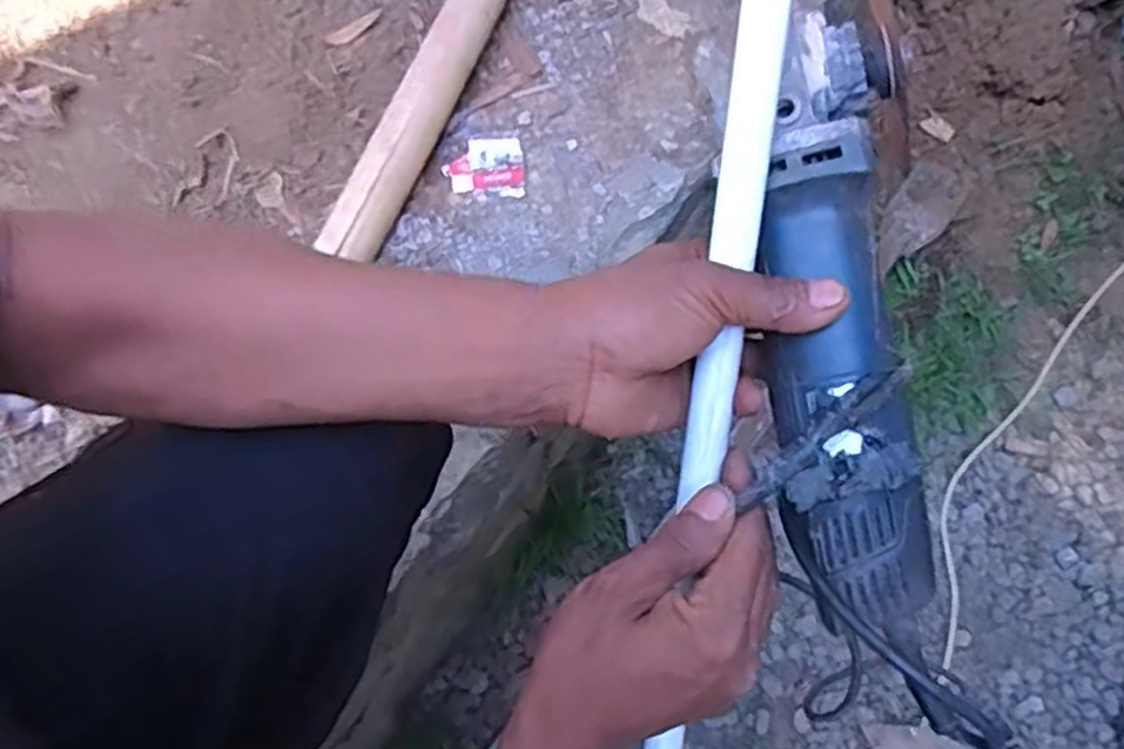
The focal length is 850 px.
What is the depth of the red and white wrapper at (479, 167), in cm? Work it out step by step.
Edge pixels: (442, 170), (526, 169)
True span ≈ 8.9 cm
Apparent span = √((526 − 442)² + (170 − 169)²) = 84 px
Depth = focal length × true span / apparent span = 850 × 8.9 / 84 = 90.1 cm
